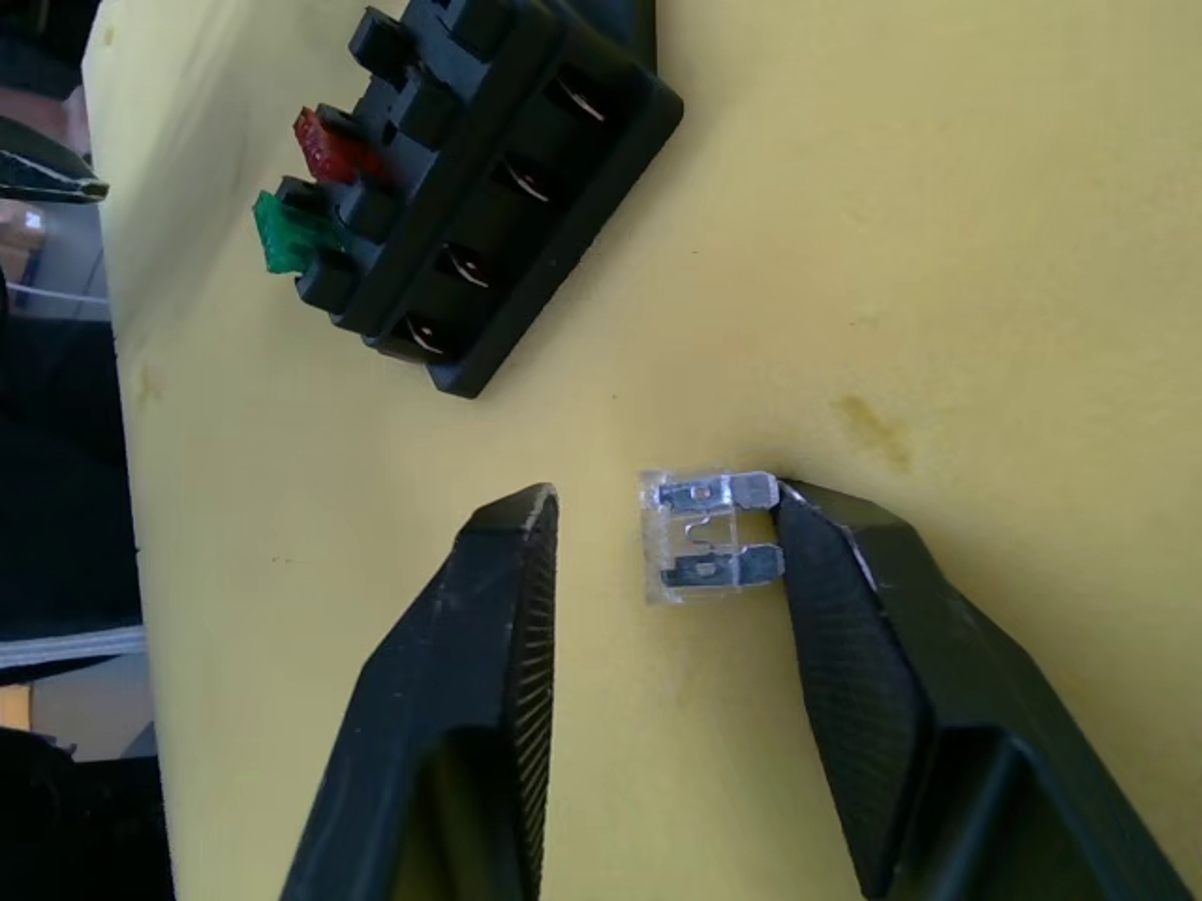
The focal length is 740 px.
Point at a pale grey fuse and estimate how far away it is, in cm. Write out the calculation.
Location: (705, 535)
Opposite edges: (708, 473), (716, 589)
Span in the image = sqrt((716 - 708)^2 + (589 - 473)^2) = 116 px
Physical span: about 1.5 cm
Distance = focal length * physical span / span in the image = 740 * 1.5 / 116 = 9.6 cm
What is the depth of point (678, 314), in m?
0.111
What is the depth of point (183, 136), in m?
0.291
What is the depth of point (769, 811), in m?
0.087
